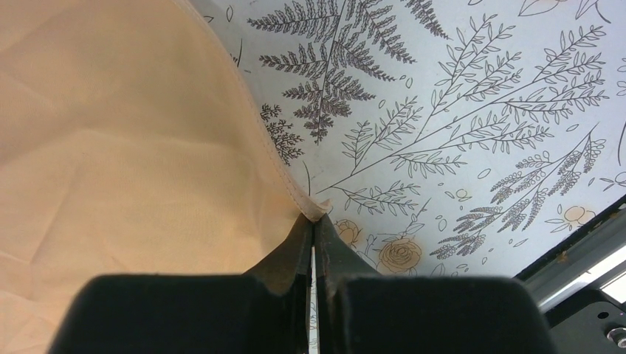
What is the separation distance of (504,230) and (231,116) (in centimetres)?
17.7

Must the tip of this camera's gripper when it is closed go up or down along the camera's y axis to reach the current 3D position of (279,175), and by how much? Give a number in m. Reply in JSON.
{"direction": "up", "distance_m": 0.022}

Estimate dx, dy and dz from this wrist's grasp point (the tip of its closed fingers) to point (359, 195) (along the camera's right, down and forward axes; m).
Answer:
(0.027, -0.010, 0.044)

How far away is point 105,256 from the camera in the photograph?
22.9 centimetres

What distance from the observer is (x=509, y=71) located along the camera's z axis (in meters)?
0.156

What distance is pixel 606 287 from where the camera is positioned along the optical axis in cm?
20.6

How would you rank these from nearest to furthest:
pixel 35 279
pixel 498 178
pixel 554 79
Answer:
pixel 554 79 → pixel 498 178 → pixel 35 279

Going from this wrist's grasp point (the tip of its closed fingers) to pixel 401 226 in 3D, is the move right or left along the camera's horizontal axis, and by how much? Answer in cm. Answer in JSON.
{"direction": "right", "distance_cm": 5.4}

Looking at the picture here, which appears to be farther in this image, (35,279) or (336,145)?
(35,279)

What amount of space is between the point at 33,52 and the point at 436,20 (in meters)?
0.214

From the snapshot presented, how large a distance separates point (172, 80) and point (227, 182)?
65 mm

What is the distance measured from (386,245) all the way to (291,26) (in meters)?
0.141

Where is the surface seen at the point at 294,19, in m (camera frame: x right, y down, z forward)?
(-0.010, -0.078, 0.154)

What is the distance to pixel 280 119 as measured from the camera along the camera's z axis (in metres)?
0.177

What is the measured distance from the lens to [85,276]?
23.7 centimetres

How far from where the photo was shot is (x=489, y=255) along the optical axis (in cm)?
20.4

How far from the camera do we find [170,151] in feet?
0.632

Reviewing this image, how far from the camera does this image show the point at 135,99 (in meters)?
0.181

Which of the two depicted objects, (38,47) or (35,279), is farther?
(35,279)

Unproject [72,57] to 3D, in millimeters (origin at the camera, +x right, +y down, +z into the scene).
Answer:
(-134, -68, 173)

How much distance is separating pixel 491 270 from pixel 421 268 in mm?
45

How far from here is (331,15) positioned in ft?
0.499

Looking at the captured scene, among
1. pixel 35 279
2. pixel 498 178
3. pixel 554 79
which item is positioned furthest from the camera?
pixel 35 279

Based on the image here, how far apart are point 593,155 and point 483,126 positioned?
0.204 ft

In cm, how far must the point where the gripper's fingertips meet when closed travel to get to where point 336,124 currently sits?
5.7

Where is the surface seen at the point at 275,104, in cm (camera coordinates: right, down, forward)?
(-2.2, -4.1, 17.3)

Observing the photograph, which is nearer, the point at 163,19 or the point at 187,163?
the point at 163,19
